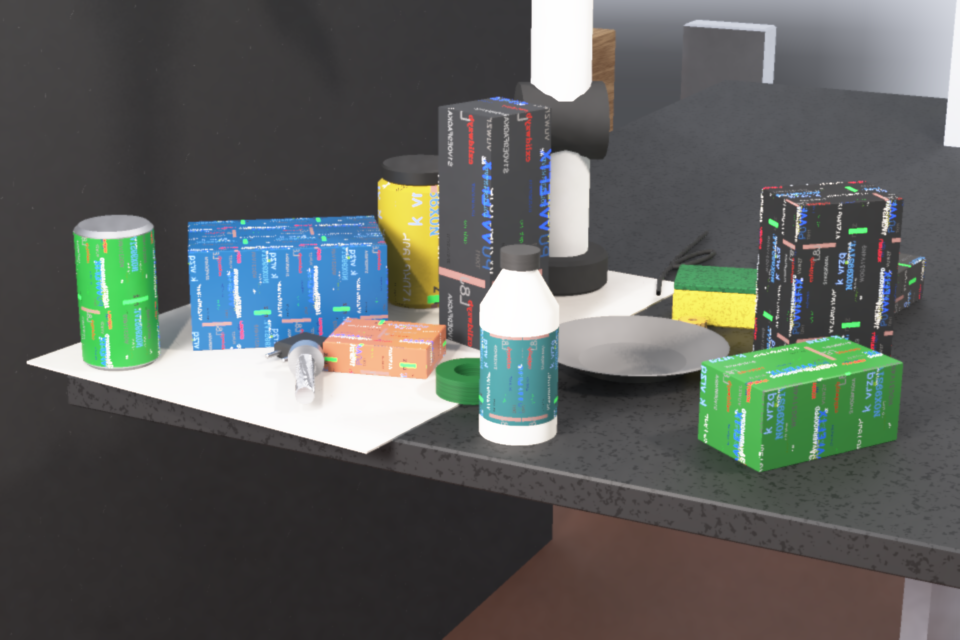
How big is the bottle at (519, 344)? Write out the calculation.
Physical size: about 15.1 cm
Endpoints: (519, 245), (519, 444)
Size in pixels = 444 - 245 = 199 px
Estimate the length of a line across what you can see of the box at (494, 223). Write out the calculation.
Physical size: about 9.6 cm
Endpoints: (439, 223), (548, 223)
Size in pixels = 548 - 439 = 109 px
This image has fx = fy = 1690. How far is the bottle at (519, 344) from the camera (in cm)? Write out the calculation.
Depth = focal length * physical size / size in pixels = 1690 * 15.1 / 199 = 128.2 cm
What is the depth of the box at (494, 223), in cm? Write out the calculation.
Depth = focal length * physical size / size in pixels = 1690 * 9.6 / 109 = 148.8 cm
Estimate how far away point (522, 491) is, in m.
1.257
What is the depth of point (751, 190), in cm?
209.4
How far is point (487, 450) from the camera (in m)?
1.276
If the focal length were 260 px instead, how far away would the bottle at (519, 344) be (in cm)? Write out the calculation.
Depth = focal length * physical size / size in pixels = 260 * 15.1 / 199 = 19.7 cm
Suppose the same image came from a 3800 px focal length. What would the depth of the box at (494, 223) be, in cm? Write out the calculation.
Depth = focal length * physical size / size in pixels = 3800 * 9.6 / 109 = 334.7 cm
